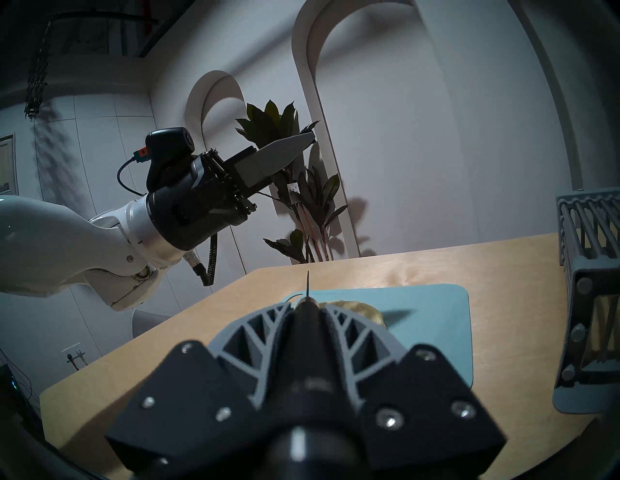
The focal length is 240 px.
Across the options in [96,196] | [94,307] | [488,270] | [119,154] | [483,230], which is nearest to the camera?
[488,270]

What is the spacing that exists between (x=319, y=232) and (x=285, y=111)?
30.87 inches

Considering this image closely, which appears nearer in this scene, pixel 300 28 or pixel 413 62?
pixel 413 62

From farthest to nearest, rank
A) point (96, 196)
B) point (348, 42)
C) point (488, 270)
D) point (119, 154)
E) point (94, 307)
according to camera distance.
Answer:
point (119, 154)
point (96, 196)
point (94, 307)
point (348, 42)
point (488, 270)

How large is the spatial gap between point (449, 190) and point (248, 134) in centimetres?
124.3

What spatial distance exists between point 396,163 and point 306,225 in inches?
27.82

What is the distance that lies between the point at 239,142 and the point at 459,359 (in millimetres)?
2231

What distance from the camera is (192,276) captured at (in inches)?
97.20

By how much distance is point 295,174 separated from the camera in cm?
156.8

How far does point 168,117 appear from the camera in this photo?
2177mm

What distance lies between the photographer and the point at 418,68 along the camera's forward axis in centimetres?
122.6

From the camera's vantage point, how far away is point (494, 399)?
0.128m

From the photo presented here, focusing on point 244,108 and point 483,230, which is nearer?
point 483,230

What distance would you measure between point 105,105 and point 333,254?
2.533m

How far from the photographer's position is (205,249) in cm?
248.9

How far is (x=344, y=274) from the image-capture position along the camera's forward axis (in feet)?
1.476

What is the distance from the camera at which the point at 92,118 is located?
1.737 meters

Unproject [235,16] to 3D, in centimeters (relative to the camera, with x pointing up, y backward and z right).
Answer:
(171.6, -149.4, -54.8)

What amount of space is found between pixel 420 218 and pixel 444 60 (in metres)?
0.902

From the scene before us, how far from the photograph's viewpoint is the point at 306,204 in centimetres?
148.3

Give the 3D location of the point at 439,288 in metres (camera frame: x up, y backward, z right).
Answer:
(-0.063, -0.295, 0.173)

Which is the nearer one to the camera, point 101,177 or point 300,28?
point 300,28

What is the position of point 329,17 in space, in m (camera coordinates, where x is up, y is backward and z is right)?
(1.515, -1.365, 0.153)
